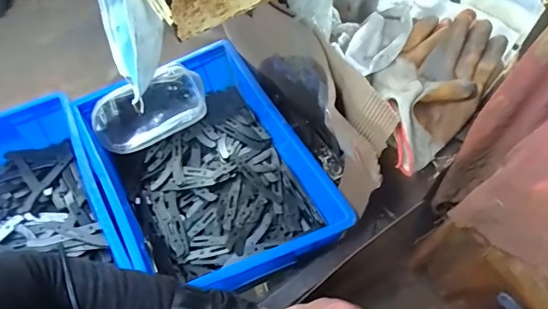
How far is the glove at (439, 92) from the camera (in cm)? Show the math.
Edge pixels: (503, 35), (396, 167)
Physical size ~ 20.1 cm
Apparent size = sqrt((503 - 396)**2 + (167 - 35)**2) = 170 px
Focal length ~ 440 px
Depth = focal length * physical size / apparent size = 440 * 20.1 / 170 = 52.0 cm
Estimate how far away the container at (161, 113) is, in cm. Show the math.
Edge pixels: (96, 135), (202, 83)
Physical size ~ 20.9 cm
Apparent size = sqrt((202 - 96)**2 + (135 - 83)**2) = 118 px
Depth = focal length * physical size / apparent size = 440 * 20.9 / 118 = 77.9 cm
